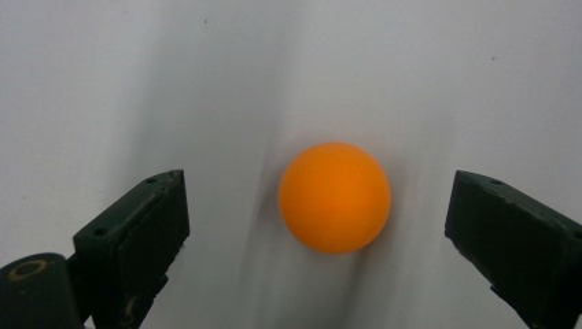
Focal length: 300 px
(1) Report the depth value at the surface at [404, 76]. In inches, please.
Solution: about 5.0 inches
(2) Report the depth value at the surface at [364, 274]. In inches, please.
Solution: about 5.2 inches
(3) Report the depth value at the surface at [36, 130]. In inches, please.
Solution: about 6.0 inches
